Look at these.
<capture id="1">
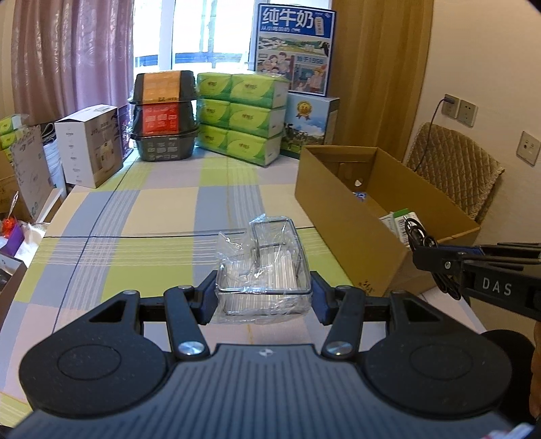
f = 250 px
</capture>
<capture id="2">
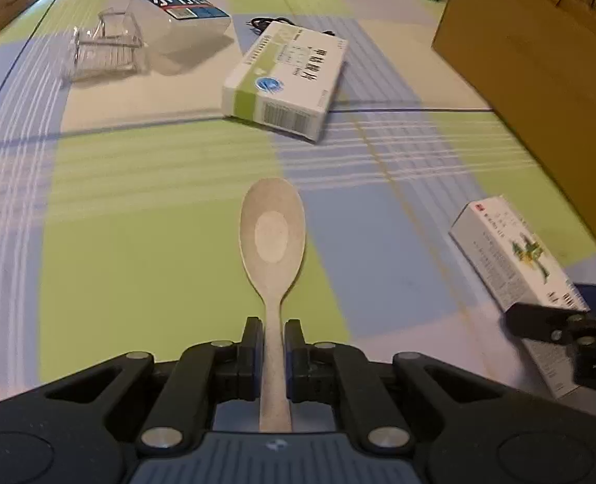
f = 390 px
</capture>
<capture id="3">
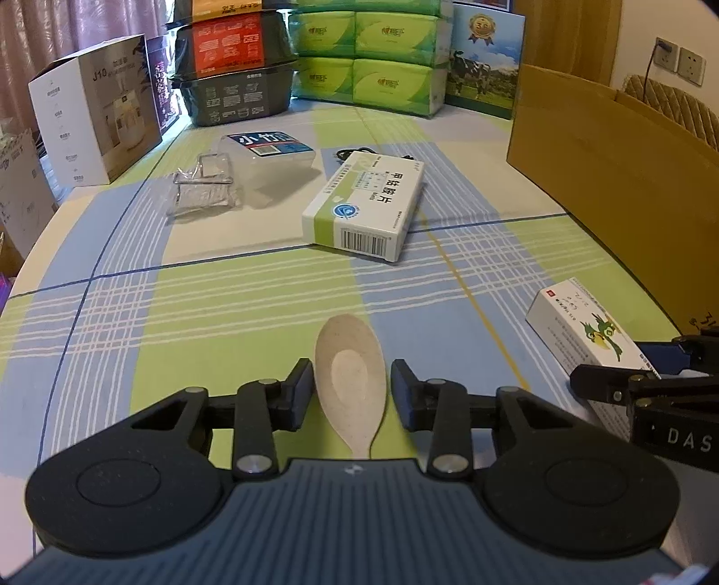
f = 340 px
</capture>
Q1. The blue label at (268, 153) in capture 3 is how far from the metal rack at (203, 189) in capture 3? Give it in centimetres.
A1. 6.9 centimetres

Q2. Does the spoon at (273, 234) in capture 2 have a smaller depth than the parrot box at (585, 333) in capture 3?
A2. nope

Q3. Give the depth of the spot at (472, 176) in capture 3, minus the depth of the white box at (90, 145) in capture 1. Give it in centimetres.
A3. -14.6 centimetres

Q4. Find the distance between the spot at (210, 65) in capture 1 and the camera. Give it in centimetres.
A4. 156.4 centimetres

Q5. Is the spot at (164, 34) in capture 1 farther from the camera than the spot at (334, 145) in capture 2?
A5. yep

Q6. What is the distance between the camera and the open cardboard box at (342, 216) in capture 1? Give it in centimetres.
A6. 39.2 centimetres

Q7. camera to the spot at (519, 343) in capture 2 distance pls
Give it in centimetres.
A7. 19.4 centimetres

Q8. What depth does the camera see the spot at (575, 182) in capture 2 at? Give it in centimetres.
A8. 26.8 centimetres

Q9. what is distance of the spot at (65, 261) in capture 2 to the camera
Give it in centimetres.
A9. 17.5 centimetres

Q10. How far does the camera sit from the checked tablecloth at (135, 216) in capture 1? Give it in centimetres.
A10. 47.5 centimetres

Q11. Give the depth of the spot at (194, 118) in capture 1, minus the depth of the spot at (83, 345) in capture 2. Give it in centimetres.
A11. 52.2 centimetres

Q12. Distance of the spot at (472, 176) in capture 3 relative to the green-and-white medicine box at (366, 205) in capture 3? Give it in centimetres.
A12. 16.1 centimetres

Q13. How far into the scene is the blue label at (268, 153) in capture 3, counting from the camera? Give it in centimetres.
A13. 25.8 centimetres

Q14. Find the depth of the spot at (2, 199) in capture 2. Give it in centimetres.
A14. 18.6 centimetres

